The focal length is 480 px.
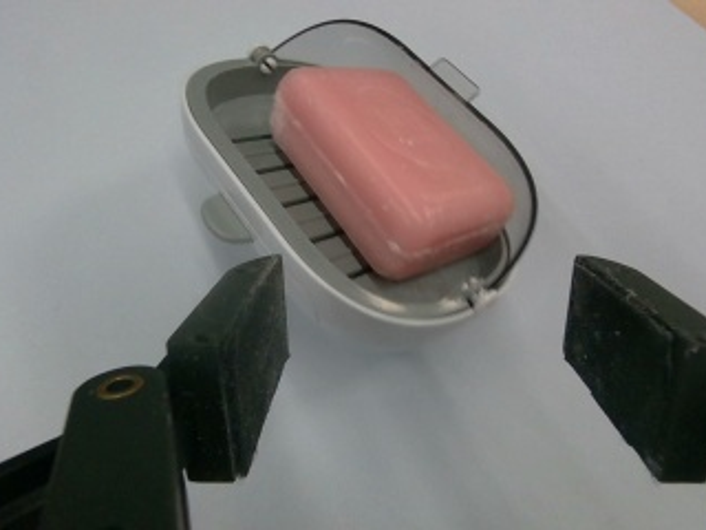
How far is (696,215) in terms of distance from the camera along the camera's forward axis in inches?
7.62

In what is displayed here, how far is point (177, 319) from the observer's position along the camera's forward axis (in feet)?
0.632

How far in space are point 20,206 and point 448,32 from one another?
0.745ft

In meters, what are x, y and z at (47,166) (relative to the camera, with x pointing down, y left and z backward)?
(-0.046, 0.143, -0.235)

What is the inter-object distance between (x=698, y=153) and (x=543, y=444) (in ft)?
0.509

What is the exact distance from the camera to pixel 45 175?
0.764 ft

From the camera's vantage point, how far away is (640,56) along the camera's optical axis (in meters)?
0.239

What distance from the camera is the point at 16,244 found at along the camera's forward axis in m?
0.216

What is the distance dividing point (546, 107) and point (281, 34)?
0.148 m

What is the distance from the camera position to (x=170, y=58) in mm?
265

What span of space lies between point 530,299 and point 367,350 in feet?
0.219

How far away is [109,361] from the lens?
0.187 metres

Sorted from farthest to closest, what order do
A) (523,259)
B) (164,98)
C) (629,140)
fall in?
(164,98), (629,140), (523,259)

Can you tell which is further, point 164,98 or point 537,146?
point 164,98

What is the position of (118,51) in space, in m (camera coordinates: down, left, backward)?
(-0.116, 0.127, -0.271)

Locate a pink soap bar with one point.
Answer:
(393, 166)

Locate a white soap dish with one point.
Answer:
(257, 166)

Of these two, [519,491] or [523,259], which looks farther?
[523,259]

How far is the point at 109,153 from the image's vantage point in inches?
9.30
